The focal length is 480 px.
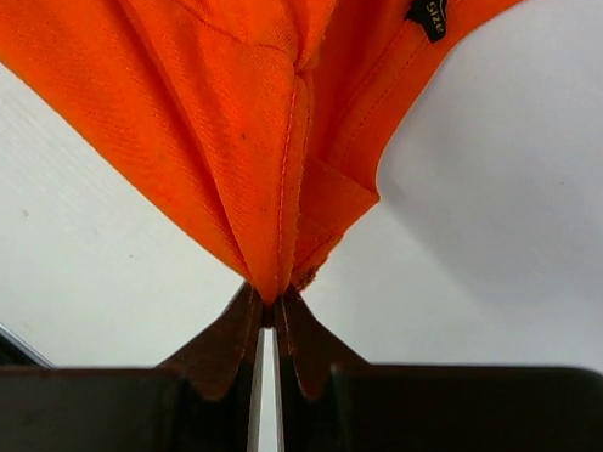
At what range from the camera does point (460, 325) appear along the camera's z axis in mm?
239

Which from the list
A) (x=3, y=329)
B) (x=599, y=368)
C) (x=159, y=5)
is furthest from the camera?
(x=3, y=329)

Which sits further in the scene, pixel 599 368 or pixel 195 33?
pixel 599 368

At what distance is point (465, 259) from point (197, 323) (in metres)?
0.145

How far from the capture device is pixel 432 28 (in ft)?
0.551

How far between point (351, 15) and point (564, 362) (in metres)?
0.192

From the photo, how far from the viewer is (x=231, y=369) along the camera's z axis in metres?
0.077

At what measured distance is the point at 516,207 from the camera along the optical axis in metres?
0.204

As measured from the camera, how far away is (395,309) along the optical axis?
239 millimetres

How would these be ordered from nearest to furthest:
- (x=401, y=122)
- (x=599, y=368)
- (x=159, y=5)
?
(x=159, y=5) → (x=401, y=122) → (x=599, y=368)

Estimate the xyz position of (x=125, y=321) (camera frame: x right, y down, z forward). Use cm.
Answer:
(-10.3, 5.6, 27.5)

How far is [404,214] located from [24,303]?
0.759 ft

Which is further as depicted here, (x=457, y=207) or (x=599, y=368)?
(x=599, y=368)

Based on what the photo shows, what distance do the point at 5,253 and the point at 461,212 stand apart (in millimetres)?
246

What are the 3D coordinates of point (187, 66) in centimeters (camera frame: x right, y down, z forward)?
(-4.1, -5.8, 16.9)

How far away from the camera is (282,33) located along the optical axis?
0.164m

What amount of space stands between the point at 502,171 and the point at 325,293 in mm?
99

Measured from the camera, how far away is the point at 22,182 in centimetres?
23.7

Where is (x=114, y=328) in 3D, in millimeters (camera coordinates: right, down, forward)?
(-112, 62, 280)

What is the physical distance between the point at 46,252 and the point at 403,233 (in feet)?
0.632

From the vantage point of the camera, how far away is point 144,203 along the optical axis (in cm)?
23.2

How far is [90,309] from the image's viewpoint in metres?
0.275
